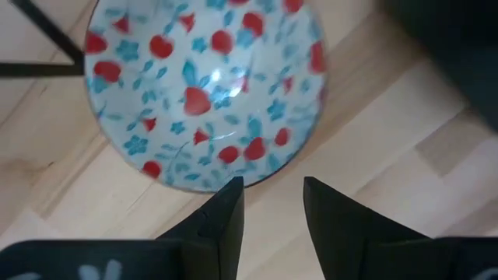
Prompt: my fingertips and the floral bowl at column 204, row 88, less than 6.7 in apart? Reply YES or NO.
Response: YES

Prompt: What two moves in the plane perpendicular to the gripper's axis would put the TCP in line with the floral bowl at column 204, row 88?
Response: left: 1.6 in, up: 1.2 in

